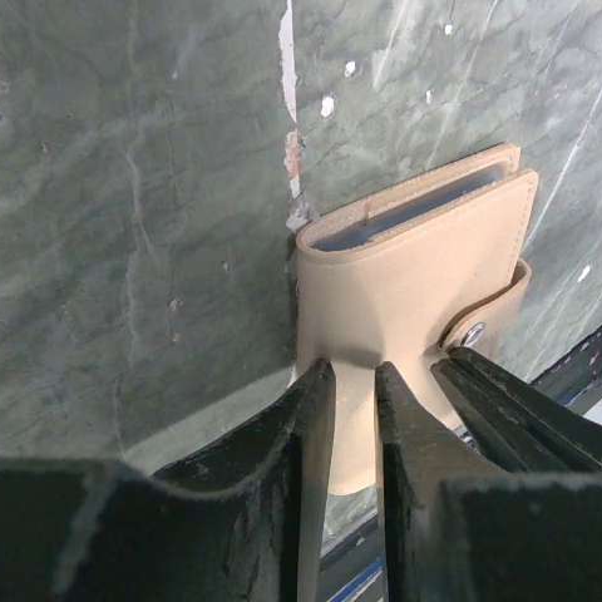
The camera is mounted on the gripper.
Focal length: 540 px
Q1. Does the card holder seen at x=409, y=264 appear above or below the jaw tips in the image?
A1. above

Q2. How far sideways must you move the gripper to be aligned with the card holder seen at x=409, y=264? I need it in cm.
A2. right: 1.5 cm

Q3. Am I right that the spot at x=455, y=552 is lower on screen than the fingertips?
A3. yes

